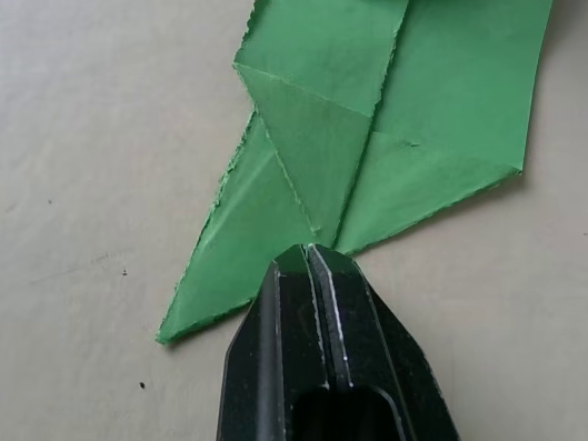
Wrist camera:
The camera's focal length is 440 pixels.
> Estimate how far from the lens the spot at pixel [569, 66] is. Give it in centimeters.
13.5 centimeters
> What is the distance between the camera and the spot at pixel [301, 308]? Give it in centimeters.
7.0 centimeters
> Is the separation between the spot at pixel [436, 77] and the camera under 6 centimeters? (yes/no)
no
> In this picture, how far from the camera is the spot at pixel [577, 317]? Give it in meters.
0.107 meters
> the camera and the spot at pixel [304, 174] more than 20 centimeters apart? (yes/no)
no
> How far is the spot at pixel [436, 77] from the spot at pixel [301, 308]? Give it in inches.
3.5 inches
